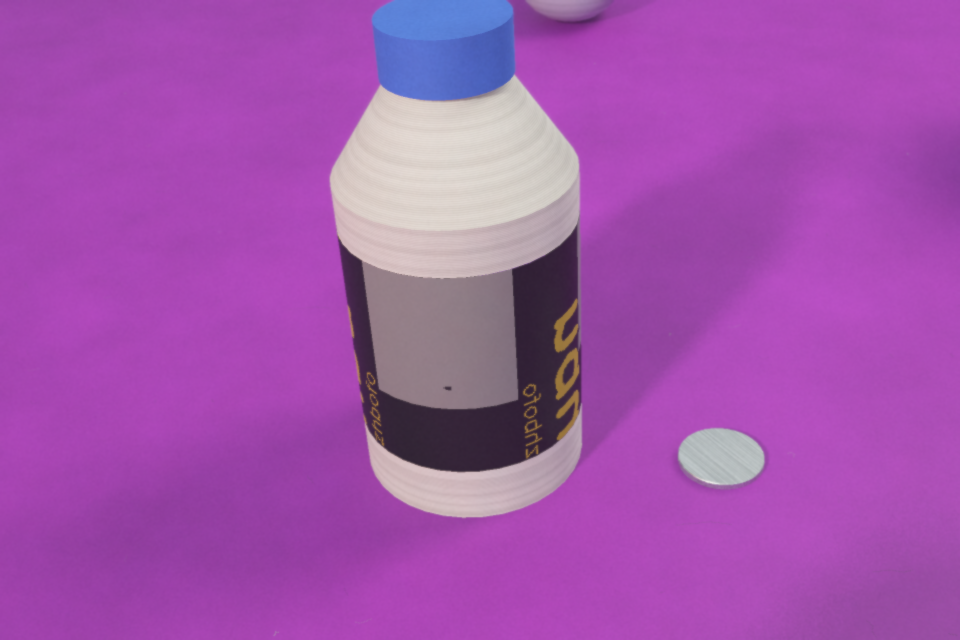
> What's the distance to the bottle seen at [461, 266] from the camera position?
25cm
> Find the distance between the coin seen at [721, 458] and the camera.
30cm
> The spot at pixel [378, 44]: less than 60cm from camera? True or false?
True
